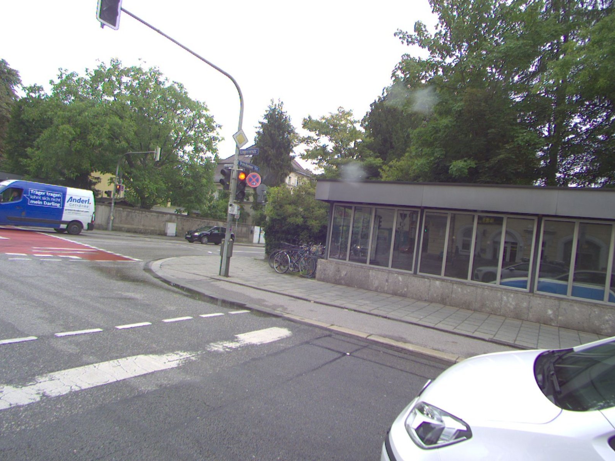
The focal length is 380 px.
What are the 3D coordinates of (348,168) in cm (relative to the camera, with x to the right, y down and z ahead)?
(241, -346, 2220)

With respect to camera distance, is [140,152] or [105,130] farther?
[140,152]

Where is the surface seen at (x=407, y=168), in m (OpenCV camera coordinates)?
(3.89, -2.33, 14.61)

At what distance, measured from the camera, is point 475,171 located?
541 inches

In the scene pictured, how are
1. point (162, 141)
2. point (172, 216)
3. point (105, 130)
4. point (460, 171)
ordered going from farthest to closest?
point (172, 216) > point (162, 141) > point (105, 130) > point (460, 171)

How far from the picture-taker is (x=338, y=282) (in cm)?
1153

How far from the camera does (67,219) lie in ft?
67.7

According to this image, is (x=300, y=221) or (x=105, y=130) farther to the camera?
(x=105, y=130)

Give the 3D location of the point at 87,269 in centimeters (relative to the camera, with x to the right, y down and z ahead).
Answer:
(-570, 98, 1012)

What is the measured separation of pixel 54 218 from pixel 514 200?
21.3m

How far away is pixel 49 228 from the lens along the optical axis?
2012cm

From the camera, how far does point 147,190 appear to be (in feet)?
101

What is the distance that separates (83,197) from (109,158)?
8.01m

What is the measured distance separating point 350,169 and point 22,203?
16.8 metres

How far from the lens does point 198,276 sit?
10656mm

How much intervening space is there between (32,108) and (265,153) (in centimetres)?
2437

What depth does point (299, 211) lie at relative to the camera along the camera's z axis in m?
17.6

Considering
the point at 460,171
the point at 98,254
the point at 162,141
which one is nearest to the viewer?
the point at 460,171

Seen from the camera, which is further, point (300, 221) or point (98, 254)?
point (300, 221)

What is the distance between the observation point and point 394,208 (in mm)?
10925

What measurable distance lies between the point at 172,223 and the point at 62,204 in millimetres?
11781

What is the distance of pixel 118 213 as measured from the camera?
28879mm

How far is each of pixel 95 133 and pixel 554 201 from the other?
89.4ft
